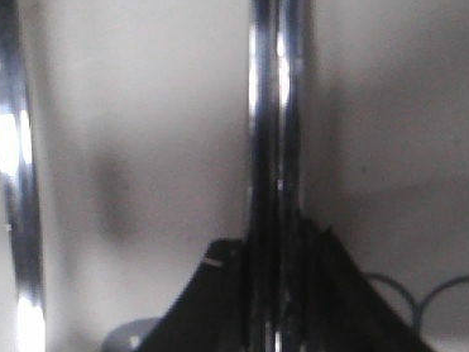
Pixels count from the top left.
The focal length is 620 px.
Operator: Tell me the horizontal and vertical moves to align the end effector with the chopsticks @ [277, 79]. (in centimetres) Round it.
Robot: 0 cm to the left, then 4 cm up
